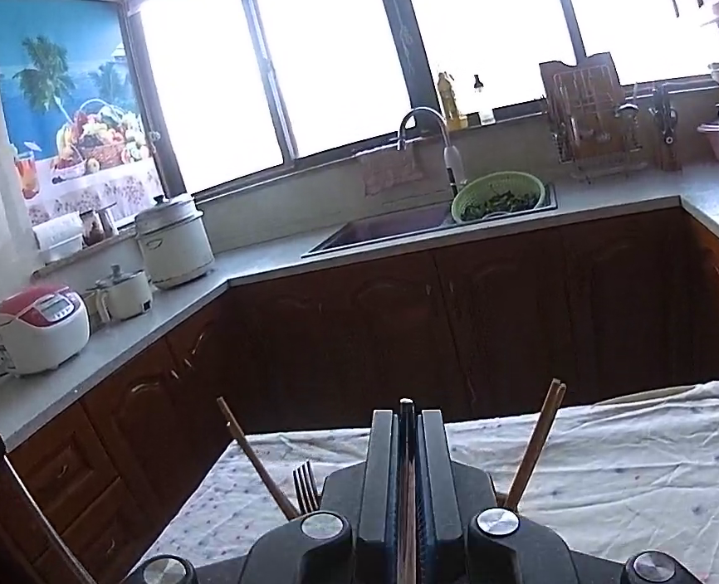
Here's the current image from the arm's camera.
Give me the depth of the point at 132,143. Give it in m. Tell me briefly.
I'd estimate 2.28 meters.

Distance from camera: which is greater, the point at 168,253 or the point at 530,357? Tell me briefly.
The point at 168,253 is farther.

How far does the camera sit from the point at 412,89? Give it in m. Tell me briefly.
It's about 2.01 meters away.

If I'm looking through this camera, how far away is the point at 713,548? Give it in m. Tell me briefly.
I'd estimate 0.31 meters.

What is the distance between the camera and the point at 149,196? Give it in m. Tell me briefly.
2.37 meters.

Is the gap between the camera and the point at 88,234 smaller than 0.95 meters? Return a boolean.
False

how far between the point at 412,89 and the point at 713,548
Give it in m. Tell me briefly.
Looks like 2.01 meters.

